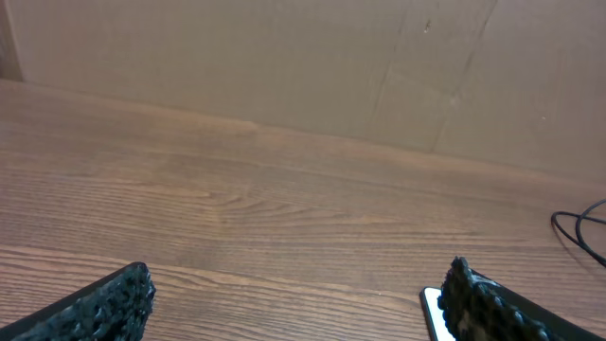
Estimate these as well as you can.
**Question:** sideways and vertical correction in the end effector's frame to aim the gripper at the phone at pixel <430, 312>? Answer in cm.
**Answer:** Move 12.0 cm right and 17.4 cm down.

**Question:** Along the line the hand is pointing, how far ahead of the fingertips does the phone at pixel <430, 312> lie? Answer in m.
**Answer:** Still 0.130 m.

